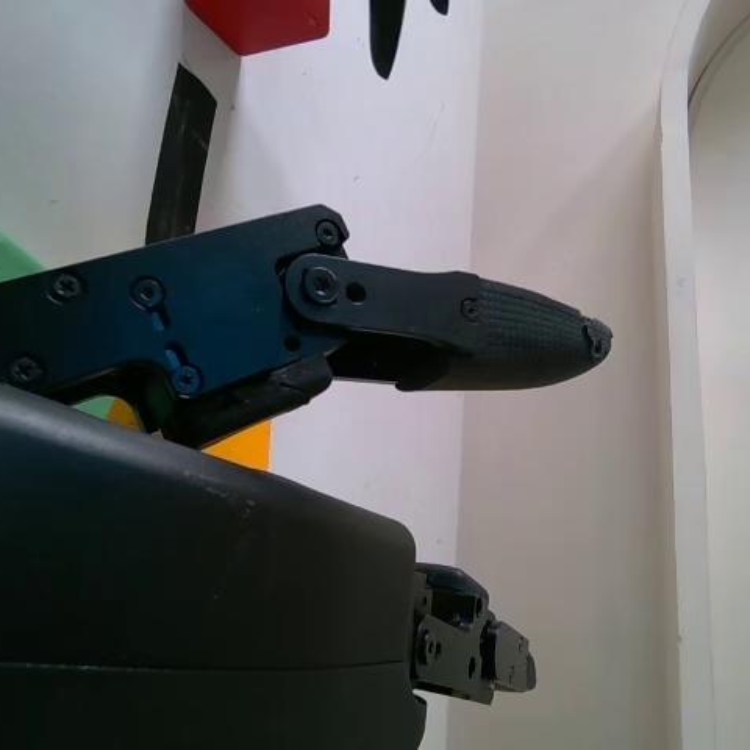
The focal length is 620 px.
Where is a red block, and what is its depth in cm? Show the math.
Location: (252, 27)
Edge pixels: (210, 27), (328, 27)
Apparent span = 328 - 210 = 118 px
True span ~ 5.4 cm
Distance = focal length * true span / apparent span = 620 * 5.4 / 118 = 28.4 cm
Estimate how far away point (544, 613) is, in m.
0.74
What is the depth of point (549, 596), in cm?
74.0
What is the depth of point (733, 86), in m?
0.90
